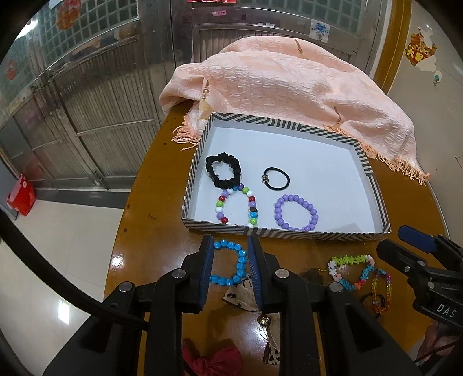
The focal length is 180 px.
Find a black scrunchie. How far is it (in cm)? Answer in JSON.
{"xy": [229, 159], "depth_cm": 28.9}
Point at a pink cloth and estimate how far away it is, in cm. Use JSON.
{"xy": [280, 77], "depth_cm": 31.1}
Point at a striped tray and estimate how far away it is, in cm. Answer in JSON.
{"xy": [335, 184], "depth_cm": 28.8}
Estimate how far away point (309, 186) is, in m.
0.283
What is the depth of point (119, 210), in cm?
113.5
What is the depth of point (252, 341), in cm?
15.9
